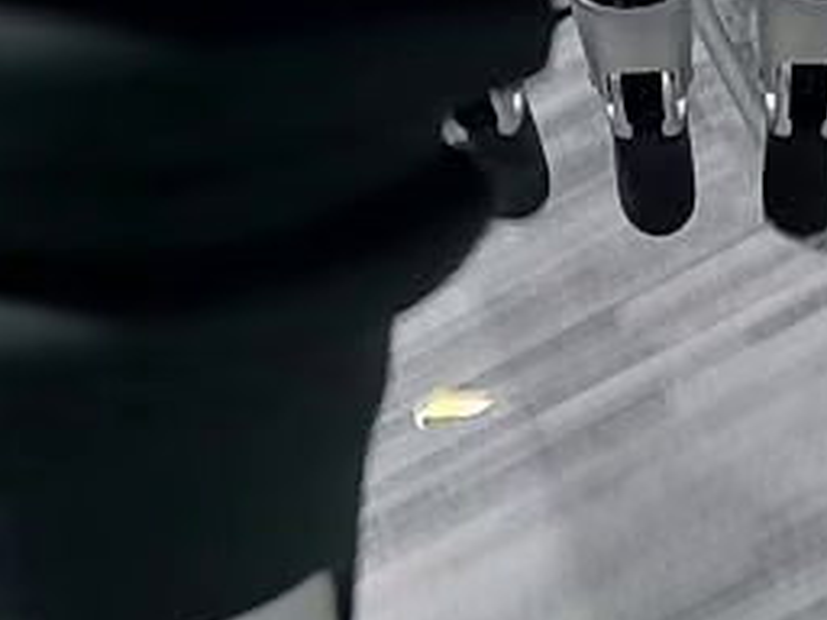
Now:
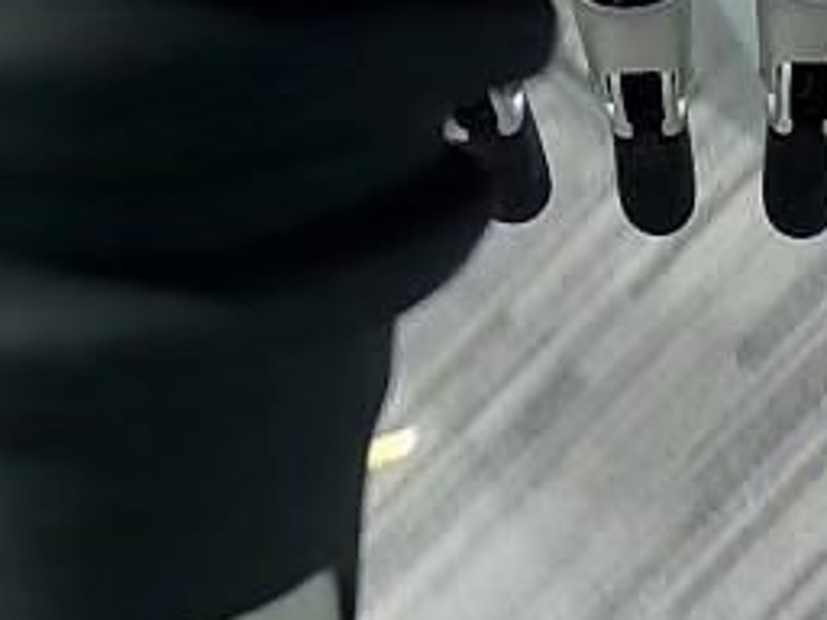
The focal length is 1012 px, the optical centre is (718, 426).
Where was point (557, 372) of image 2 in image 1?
[649, 392]
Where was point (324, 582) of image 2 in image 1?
on the gripper
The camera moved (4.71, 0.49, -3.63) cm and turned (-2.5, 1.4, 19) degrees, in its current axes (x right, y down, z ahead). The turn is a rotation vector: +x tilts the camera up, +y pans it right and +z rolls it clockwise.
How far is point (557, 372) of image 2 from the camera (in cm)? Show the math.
In image 1: (649, 392)
Lens distortion: small
With the camera's turn undone = (649, 392) rotated by (2.5, -1.4, -19) degrees = (610, 377)
Disparity in x = 610 - 557 = 53 px
Pixels from centre = 610 - 718 = -108 px
Depth = (focal length × move right - pixels from centre × move ahead) / disparity = (1012 × 4.71 - (-108) × (-3.63)) / 53 = (4766.52 - 392.04) / 53 = 4374.48 / 53 = 82.5 cm
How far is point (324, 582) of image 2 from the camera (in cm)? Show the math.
In image 1: it moves with the camera, so can't triangulate
Estimated depth ≈ 6.6 cm
